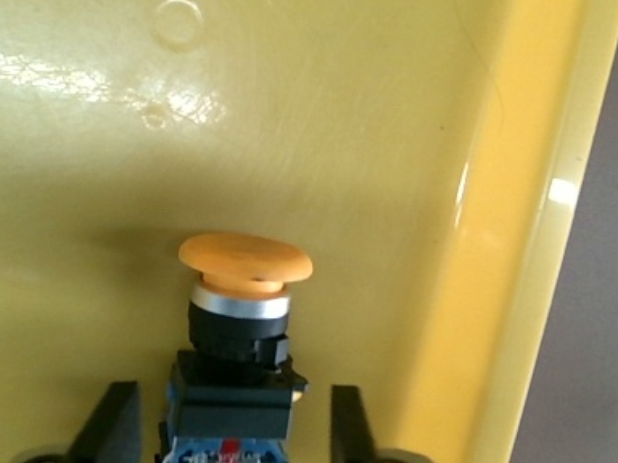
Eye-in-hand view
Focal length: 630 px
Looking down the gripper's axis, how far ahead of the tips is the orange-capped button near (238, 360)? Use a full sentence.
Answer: The forward offset of the orange-capped button near (238, 360) from the gripper's fingertips along the gripper's pointing direction is 1.3 cm.
